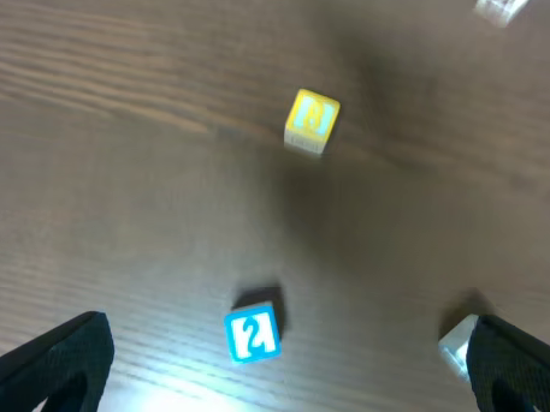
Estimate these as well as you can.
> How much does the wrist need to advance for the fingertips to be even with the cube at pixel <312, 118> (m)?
0.188m
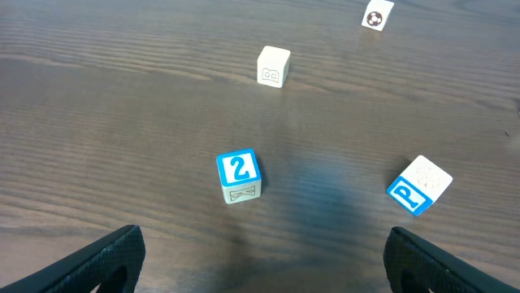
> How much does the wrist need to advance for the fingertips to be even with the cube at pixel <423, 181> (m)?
0.097m
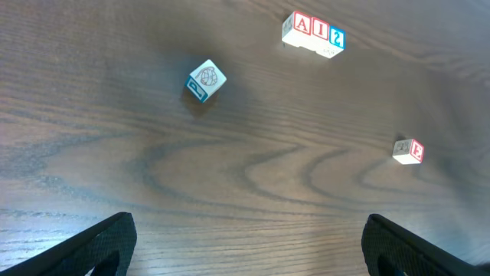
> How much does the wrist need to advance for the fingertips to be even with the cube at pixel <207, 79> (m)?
0.197m
